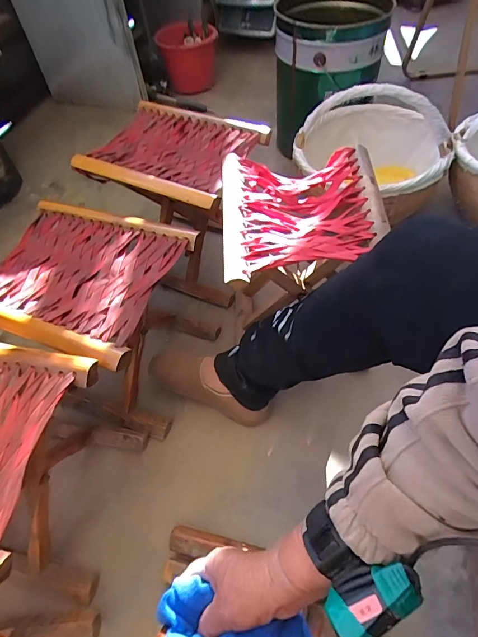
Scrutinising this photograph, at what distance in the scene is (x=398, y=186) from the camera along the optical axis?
0.838 meters

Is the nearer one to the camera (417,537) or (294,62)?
(417,537)

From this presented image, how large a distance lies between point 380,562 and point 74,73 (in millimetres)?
1492

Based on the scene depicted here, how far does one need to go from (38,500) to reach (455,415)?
558 millimetres

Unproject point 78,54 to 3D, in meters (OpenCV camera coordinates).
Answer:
(-0.492, -0.809, 1.243)

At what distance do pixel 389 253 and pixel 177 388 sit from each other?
461 mm

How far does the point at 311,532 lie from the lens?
1.143 ft

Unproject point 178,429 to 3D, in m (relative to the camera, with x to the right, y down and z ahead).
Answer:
(-0.114, 0.210, 0.767)

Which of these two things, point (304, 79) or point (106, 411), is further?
point (304, 79)

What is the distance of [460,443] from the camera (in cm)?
28.2

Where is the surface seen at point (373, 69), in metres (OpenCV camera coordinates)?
(0.315, -0.585, 0.953)

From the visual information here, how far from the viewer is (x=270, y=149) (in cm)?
123.3

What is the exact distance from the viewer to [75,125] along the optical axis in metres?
1.318

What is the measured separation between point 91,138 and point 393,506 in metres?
1.413

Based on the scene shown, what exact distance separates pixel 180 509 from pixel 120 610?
16.1cm

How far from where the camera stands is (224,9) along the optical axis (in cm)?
154.4

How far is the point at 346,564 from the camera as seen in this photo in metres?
0.326

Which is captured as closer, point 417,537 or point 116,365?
point 417,537

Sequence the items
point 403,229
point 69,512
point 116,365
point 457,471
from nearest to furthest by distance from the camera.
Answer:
point 457,471 → point 403,229 → point 116,365 → point 69,512

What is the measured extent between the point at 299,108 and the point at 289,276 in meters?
0.666

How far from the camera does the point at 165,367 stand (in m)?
0.766

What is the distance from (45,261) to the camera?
0.648 metres

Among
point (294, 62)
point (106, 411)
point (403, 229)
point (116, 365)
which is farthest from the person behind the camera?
point (294, 62)
